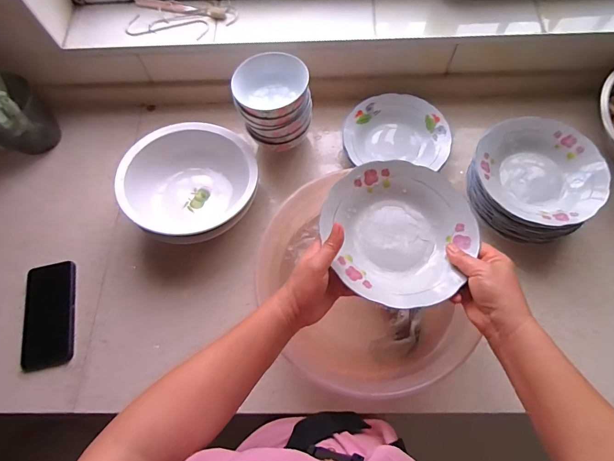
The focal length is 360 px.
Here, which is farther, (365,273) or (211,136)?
(211,136)

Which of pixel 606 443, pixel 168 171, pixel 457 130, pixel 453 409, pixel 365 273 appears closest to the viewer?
pixel 606 443

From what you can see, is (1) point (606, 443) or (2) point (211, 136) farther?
(2) point (211, 136)

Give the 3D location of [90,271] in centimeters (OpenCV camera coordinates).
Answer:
(-38.5, 7.2, 65.2)

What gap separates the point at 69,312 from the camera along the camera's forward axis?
61.4 cm

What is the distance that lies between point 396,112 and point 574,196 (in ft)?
1.127

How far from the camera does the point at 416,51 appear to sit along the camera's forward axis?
0.705 meters

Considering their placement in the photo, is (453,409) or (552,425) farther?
(453,409)

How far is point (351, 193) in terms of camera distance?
19.05 inches

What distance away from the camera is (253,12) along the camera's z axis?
706 millimetres

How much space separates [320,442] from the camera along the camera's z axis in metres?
0.402

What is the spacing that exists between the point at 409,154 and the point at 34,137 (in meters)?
0.745

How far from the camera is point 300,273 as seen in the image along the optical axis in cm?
40.8

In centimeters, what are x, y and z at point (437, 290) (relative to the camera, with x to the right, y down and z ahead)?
(15.6, 7.2, 42.5)

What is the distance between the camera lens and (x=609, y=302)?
0.568 m

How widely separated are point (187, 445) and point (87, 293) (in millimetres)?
410

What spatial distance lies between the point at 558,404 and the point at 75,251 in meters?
0.748

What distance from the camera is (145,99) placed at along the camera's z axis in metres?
0.780

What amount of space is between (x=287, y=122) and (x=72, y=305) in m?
0.476

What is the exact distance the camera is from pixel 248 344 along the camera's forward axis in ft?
1.248

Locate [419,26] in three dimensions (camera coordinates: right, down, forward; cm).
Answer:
(23.6, -42.5, 74.9)

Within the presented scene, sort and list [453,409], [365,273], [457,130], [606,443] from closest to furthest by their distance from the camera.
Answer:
[606,443]
[365,273]
[453,409]
[457,130]

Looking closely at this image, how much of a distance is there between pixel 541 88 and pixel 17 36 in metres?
0.984
